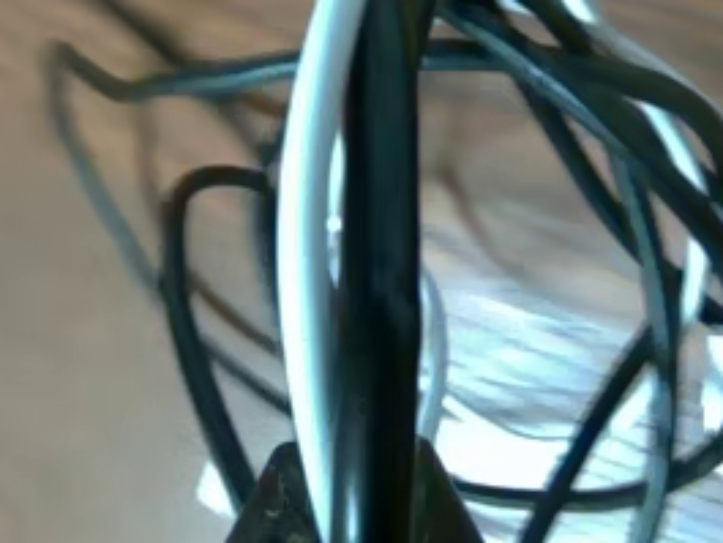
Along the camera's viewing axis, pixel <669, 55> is 8 inches out.
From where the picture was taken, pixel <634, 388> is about 8 inches away.
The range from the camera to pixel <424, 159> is 9 inches.
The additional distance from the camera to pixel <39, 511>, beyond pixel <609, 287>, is 5 inches.
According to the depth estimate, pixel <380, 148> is 3 inches from the camera.
